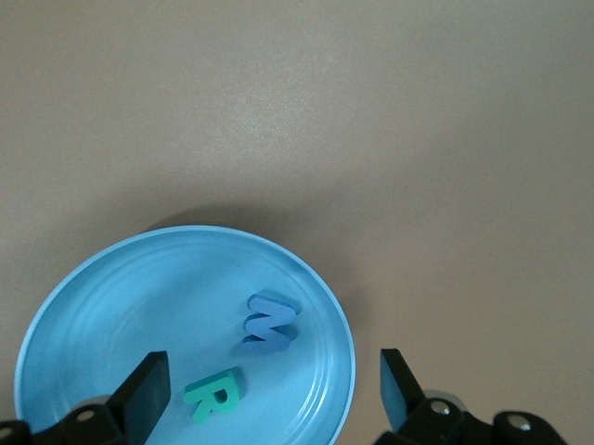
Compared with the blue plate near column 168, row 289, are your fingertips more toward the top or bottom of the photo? bottom
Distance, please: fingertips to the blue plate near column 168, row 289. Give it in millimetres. approximately 97 millimetres
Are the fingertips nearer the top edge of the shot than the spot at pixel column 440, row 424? yes
